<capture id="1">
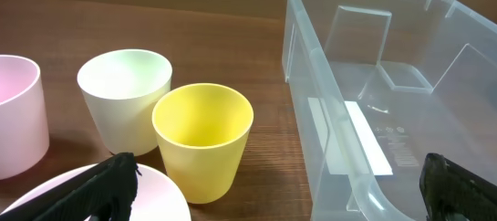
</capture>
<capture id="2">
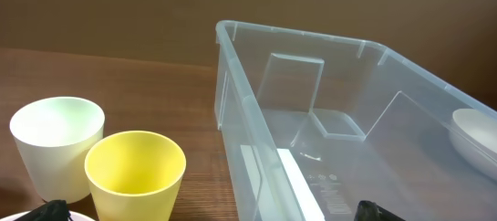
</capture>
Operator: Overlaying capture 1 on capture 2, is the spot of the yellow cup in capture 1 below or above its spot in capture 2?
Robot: above
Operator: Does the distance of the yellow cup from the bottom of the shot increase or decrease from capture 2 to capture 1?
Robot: increase
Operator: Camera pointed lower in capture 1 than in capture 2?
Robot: yes
